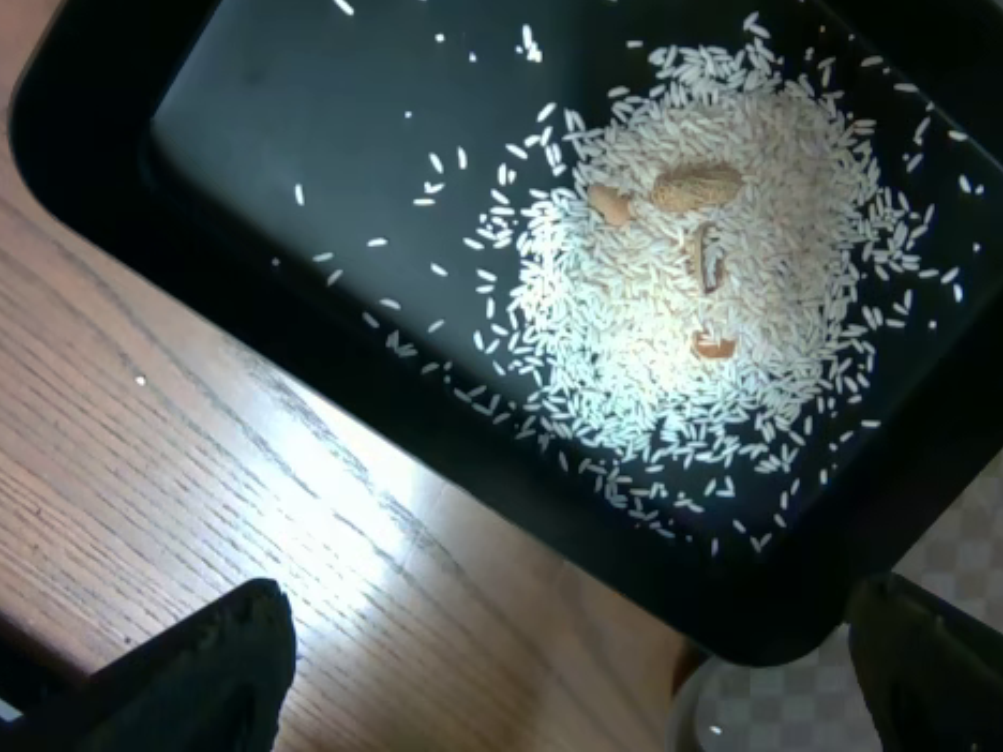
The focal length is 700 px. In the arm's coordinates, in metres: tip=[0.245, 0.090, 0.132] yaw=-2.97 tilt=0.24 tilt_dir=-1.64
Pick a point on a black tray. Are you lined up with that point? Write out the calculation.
Black tray: at (136, 161)
Where the gripper would land: (539, 375)
Gap right in the image ≈ -0.124 m
Gap up in the image ≈ 0.067 m
Image right, in the arm's axes = (cos(yaw), sin(yaw)) = (cos(-2.97), sin(-2.97)) = (-0.985, -0.171)
Image up, in the arm's axes = (-sin(yaw), cos(yaw)) = (0.171, -0.985)
Move = gap right * image right + gap up * image up = -0.124 * (-0.985, -0.171) + 0.067 * (0.171, -0.985) = (0.134, -0.045) m
New position = tip + move = (0.245, 0.090) + (0.134, -0.045) = (0.379, 0.045) m
Length of the move = sqrt(0.134^2 + (-0.045)^2) = 0.141 m
Lined up (within 0.02 m)? 0.141 >= 0.02, so no
